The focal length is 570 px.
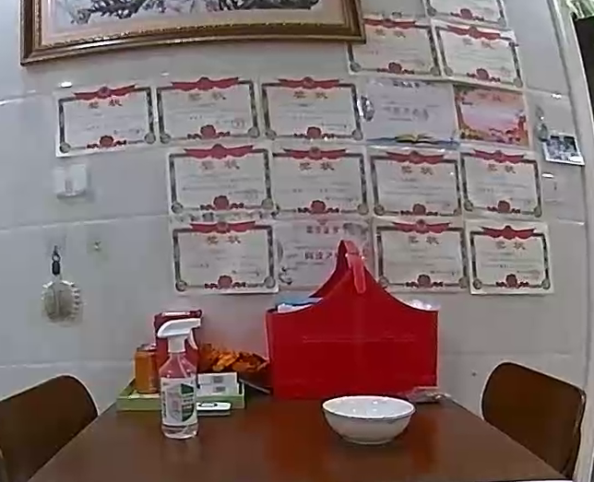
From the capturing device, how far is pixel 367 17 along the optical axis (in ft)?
5.266

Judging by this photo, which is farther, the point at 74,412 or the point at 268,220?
the point at 268,220

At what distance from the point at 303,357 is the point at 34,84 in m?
1.086

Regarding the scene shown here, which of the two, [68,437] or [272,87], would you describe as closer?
[68,437]

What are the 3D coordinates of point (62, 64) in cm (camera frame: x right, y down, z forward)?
(-63.8, -55.1, 152.2)

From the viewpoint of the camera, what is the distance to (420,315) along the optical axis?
136.1cm

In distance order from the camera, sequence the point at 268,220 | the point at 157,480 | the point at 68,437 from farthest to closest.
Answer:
the point at 268,220
the point at 68,437
the point at 157,480

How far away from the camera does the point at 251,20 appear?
1564 mm

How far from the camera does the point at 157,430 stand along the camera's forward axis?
3.367 feet

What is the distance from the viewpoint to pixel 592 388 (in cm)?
161.3

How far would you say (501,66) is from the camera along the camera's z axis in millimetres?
1633

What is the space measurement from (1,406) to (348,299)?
31.79 inches

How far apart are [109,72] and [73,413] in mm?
965

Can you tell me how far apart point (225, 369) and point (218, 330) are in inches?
6.05

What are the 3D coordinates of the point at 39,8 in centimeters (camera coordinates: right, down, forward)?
(-70.8, -75.8, 151.8)

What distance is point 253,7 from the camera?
156.6cm

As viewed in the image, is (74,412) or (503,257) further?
(503,257)

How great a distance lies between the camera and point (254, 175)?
1.547m

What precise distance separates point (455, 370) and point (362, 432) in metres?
0.714

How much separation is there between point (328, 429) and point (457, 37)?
1.233 meters

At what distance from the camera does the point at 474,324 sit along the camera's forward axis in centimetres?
157.9

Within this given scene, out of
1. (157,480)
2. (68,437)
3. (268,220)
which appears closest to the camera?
(157,480)

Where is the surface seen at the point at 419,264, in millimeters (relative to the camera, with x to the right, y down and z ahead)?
(343, 50, 1574)
